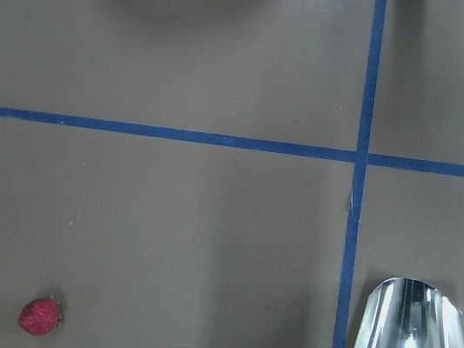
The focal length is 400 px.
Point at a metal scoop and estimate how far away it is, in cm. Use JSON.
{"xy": [409, 313], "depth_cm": 31.7}
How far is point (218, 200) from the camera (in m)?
0.363
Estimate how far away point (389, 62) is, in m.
0.358
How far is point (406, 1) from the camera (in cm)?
36.2
